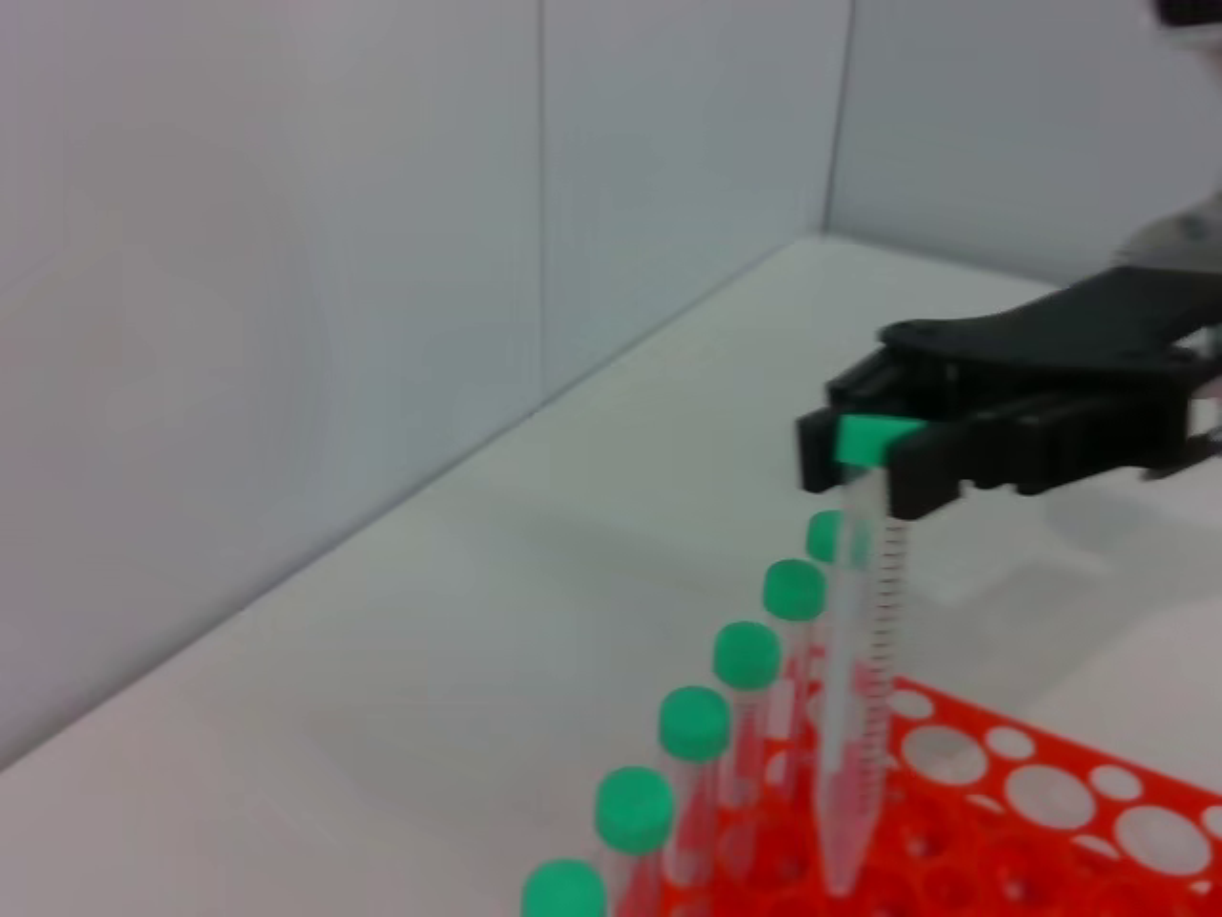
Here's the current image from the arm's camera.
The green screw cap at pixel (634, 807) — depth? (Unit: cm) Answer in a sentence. In this image, the depth of the green screw cap at pixel (634, 807) is roughly 30.8 cm.
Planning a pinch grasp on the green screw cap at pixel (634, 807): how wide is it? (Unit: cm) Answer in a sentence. The green screw cap at pixel (634, 807) has a width of 2.0 cm.
